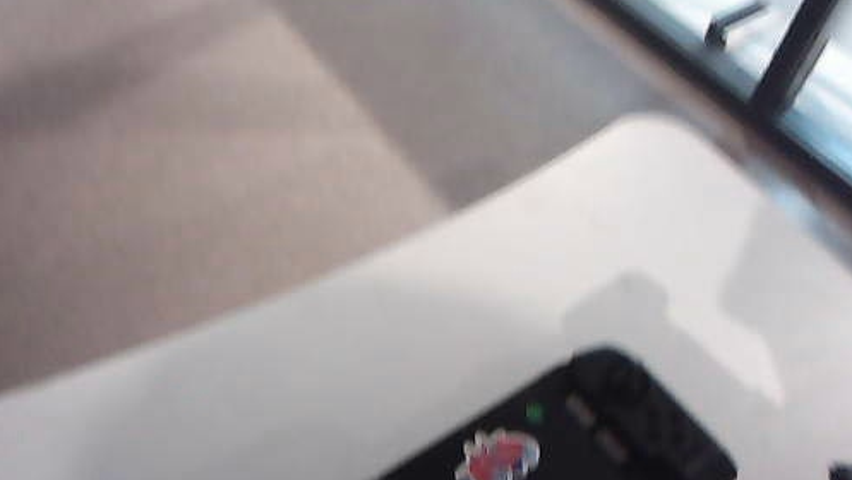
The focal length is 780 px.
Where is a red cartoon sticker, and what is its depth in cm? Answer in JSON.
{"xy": [501, 460], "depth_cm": 44.3}
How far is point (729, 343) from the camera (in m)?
0.538
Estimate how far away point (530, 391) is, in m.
0.473
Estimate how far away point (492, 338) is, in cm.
52.5
